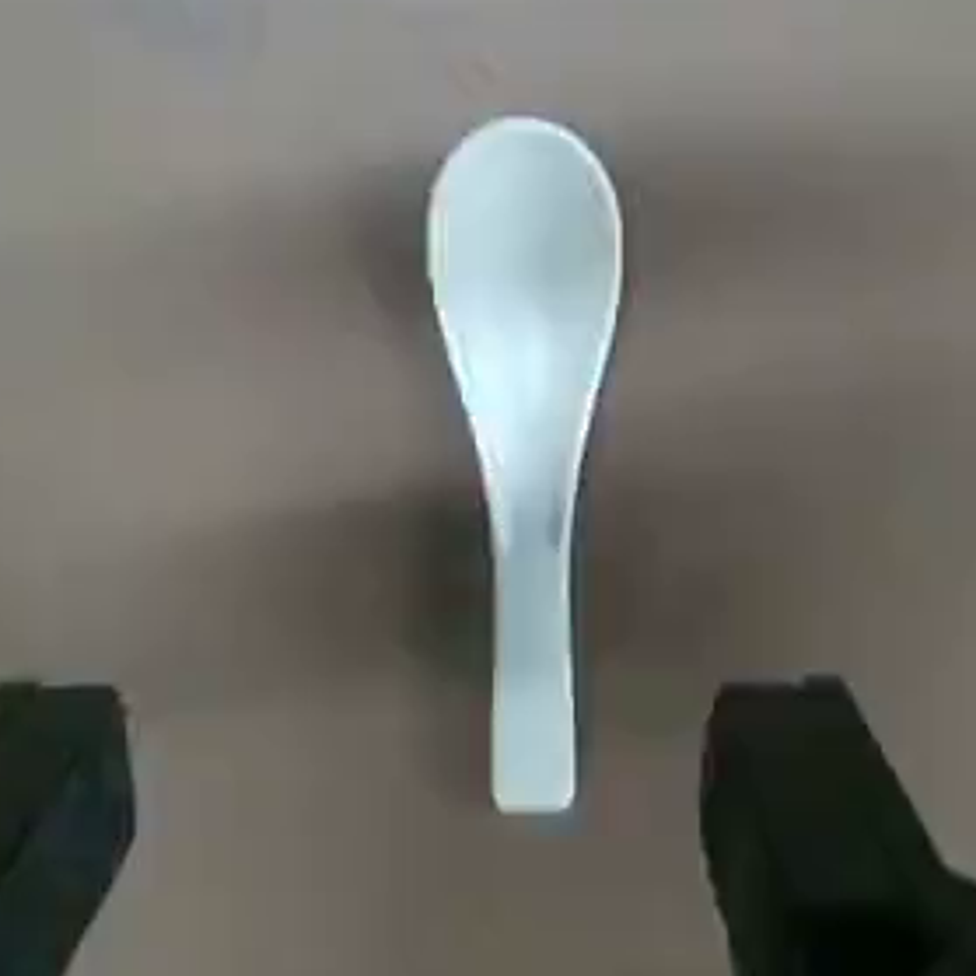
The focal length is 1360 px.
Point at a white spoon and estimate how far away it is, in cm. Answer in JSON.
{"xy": [522, 215], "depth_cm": 25.5}
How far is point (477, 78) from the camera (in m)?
0.258
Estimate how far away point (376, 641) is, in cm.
28.0
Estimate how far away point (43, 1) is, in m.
0.256
